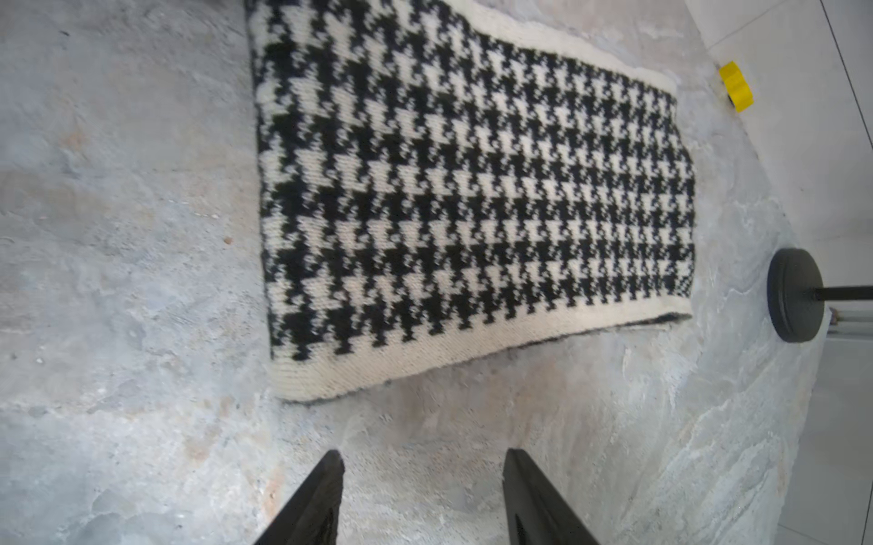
axial distance tip to the fabric located at (477, 171) ... 15 cm
vertical aim offset for the fabric located at (477, 171), gripper frame ... up by 6 cm
the fabric located at (477, 171) side-to-side offset ... right by 3 cm
